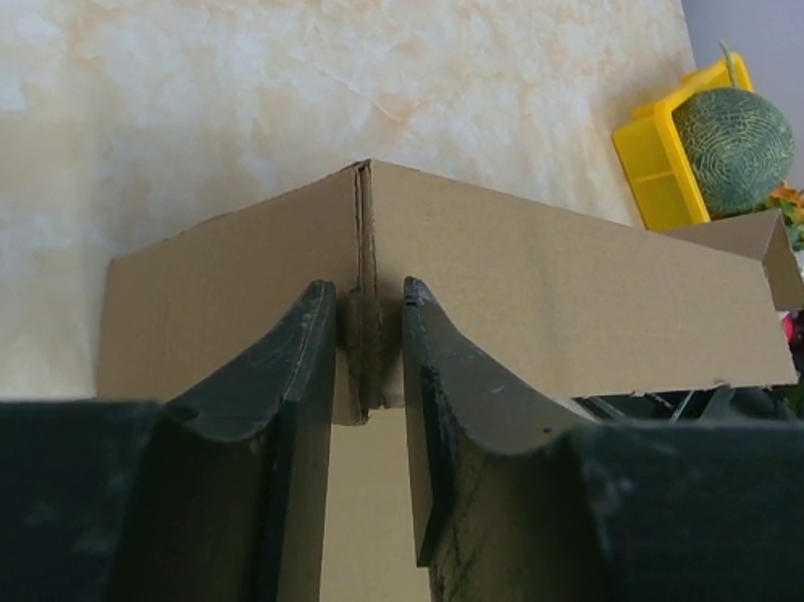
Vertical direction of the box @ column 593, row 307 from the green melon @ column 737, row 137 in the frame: down
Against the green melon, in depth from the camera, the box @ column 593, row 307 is closer.
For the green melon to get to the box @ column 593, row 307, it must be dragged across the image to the left.
